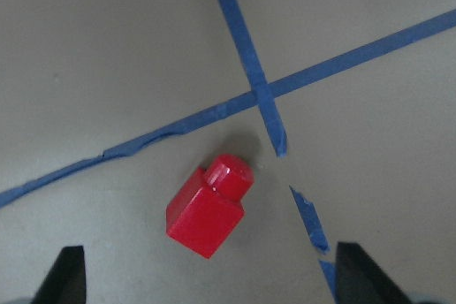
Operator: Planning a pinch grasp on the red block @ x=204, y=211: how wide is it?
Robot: 4.0cm
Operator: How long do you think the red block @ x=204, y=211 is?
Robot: 6.0cm
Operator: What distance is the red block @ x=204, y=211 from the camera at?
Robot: 23.5cm
